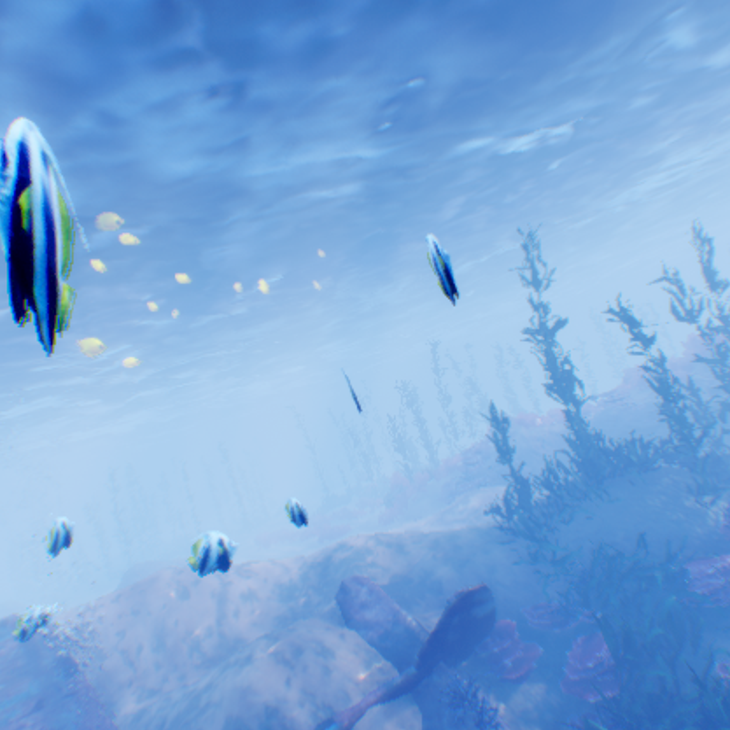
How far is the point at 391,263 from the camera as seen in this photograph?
29.1m

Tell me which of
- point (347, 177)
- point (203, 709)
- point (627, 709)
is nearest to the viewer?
point (627, 709)

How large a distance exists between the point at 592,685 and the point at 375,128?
13.5 m

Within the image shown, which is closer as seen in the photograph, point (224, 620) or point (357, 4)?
point (357, 4)

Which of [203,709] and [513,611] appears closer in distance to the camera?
[203,709]

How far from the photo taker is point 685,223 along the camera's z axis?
47.6 metres

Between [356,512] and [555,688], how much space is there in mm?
26250

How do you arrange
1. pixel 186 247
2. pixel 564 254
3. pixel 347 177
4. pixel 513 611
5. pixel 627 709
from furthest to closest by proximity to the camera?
pixel 564 254 > pixel 186 247 > pixel 347 177 > pixel 513 611 > pixel 627 709

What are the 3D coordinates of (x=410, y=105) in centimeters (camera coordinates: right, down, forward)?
(119, -665, 1428)

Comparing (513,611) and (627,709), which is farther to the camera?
(513,611)

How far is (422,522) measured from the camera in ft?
71.5

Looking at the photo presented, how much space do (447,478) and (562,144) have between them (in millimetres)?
16907

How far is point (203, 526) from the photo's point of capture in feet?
201

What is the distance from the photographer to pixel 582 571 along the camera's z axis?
40.9 ft

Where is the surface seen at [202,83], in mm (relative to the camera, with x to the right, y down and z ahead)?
(-3173, -5524, 10978)

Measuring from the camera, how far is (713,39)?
15.9 m

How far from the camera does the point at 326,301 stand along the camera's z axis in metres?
33.0

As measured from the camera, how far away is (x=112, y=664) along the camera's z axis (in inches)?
520

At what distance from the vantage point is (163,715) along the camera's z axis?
10.9 meters

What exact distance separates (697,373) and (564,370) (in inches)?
464

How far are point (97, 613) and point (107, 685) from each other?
1.96 meters

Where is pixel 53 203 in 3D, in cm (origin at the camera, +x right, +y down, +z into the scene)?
(-87, -45, 159)

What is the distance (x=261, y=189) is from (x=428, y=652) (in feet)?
41.5
